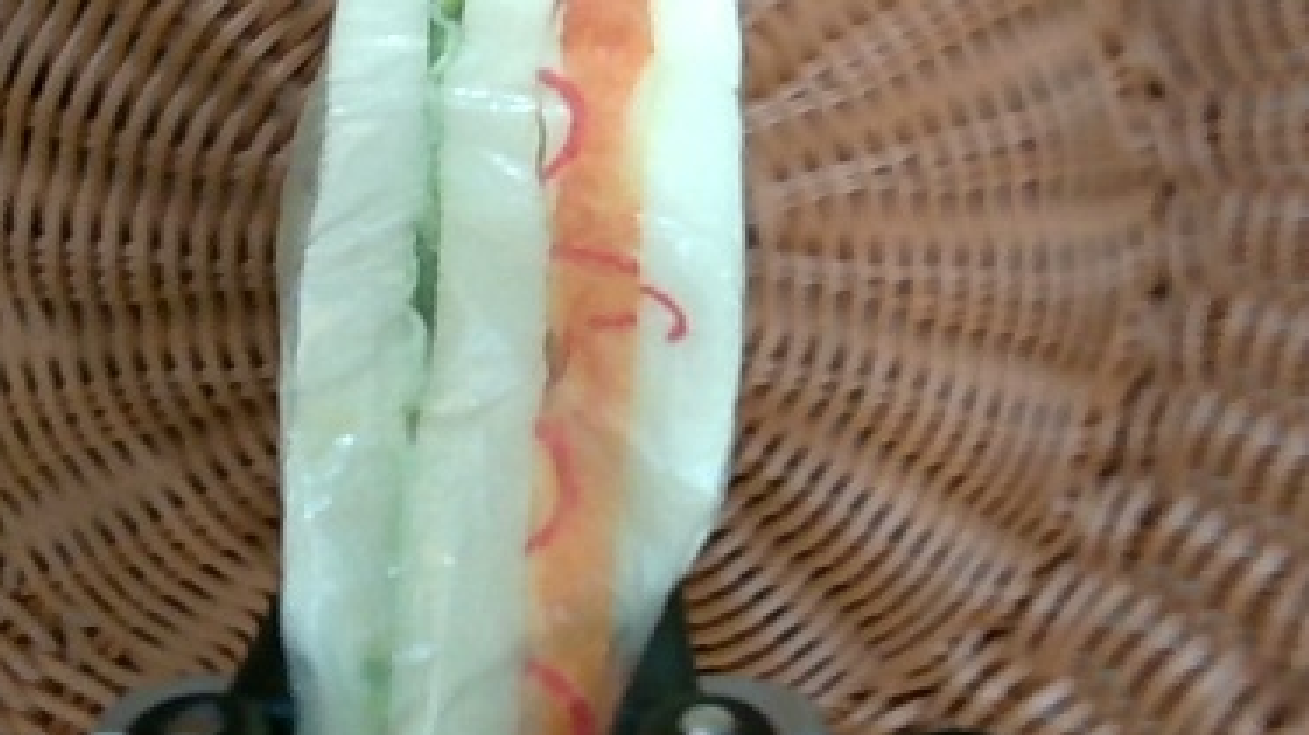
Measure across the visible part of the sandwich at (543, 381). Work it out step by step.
True span: about 4.6 cm
Endpoints: (281, 380), (739, 382)
Span in the image = sqrt((739 - 281)^2 + (382 - 380)^2) = 458 px
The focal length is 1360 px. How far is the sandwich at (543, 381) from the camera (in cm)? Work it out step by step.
Depth = focal length * true span / span in the image = 1360 * 4.6 / 458 = 13.7 cm
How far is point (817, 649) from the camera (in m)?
0.246
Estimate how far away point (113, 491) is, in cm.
23.5
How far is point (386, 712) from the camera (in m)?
0.126
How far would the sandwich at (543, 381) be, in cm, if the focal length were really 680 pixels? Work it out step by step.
Depth = focal length * true span / span in the image = 680 * 4.6 / 458 = 6.8 cm
